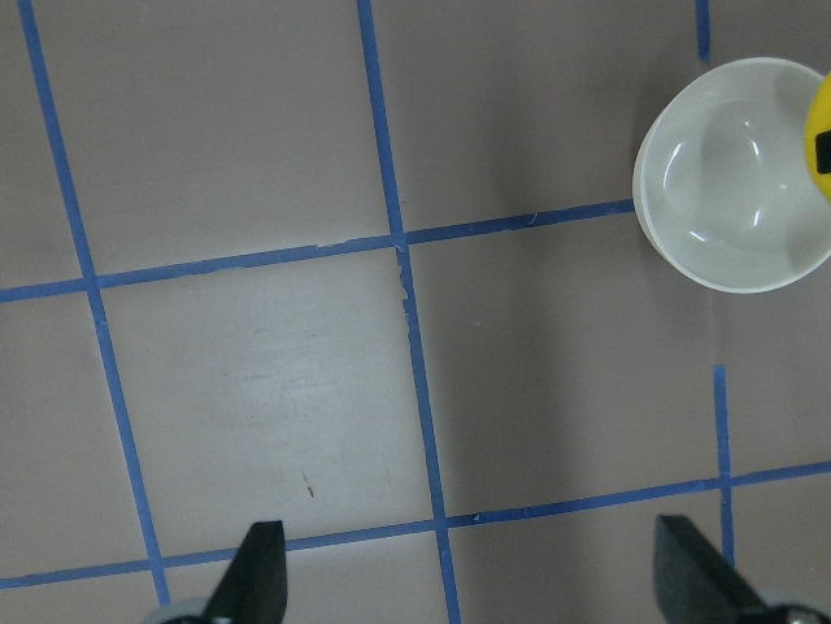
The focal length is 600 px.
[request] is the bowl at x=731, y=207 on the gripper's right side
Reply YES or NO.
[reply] YES
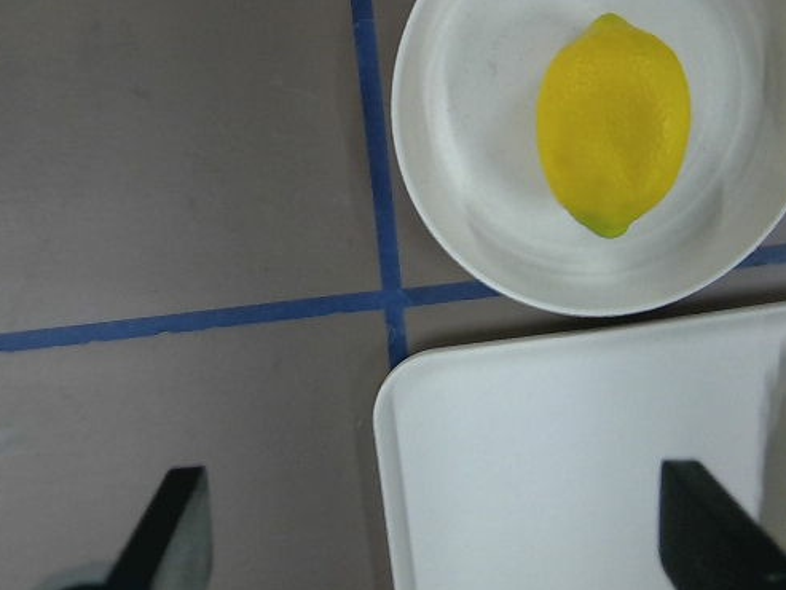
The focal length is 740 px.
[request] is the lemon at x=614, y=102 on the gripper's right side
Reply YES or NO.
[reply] YES
